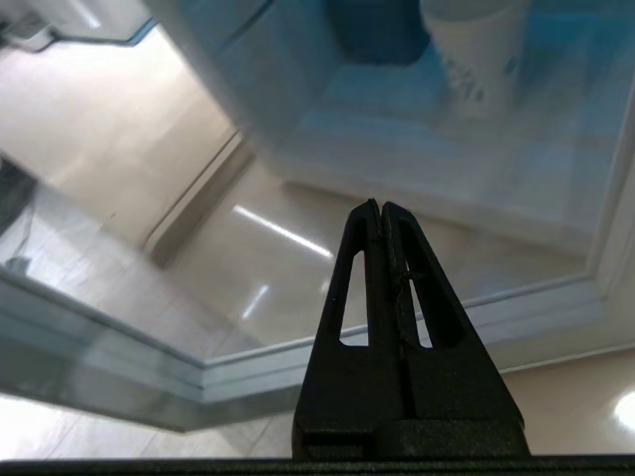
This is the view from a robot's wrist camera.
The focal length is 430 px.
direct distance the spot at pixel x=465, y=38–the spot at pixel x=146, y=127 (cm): 54
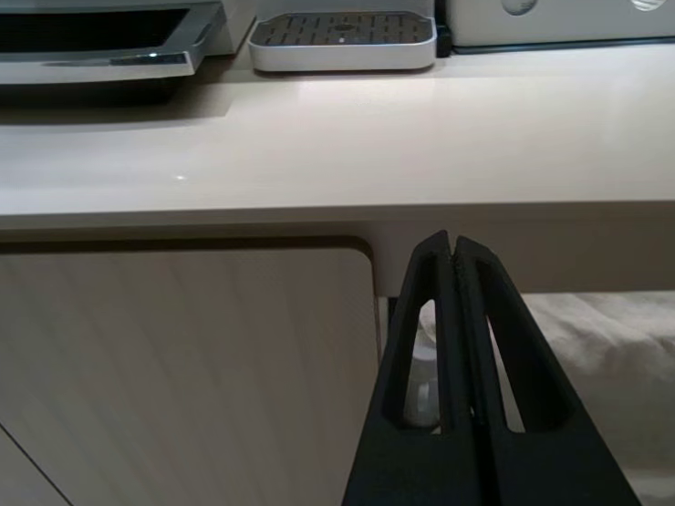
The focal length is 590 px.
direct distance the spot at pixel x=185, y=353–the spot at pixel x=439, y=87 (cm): 35
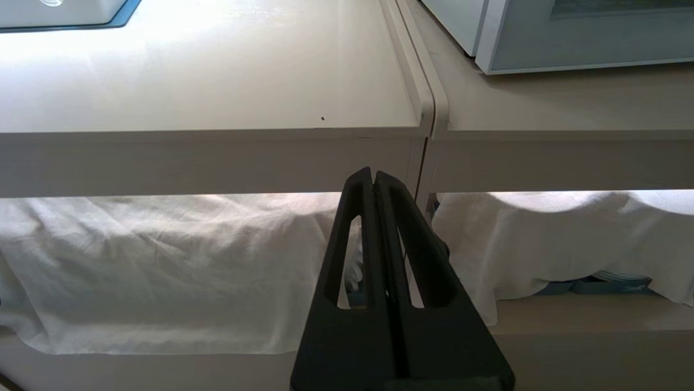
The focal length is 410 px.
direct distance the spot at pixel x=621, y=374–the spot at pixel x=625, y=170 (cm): 71
